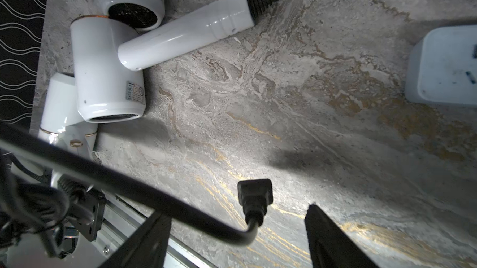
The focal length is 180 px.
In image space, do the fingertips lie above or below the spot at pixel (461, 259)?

The fingertips appear above the spot at pixel (461, 259) in the image.

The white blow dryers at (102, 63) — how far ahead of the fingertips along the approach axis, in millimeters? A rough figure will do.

157 millimetres more.

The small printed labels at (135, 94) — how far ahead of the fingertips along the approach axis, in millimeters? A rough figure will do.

157 millimetres more.

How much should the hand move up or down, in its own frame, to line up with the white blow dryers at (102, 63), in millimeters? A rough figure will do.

43 millimetres up relative to the gripper axis.

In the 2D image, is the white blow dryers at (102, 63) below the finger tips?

No.

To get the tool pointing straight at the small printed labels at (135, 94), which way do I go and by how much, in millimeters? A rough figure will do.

Jog 139 millimetres to the left and 5 millimetres up.

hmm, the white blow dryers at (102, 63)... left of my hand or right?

Left for the white blow dryers at (102, 63).

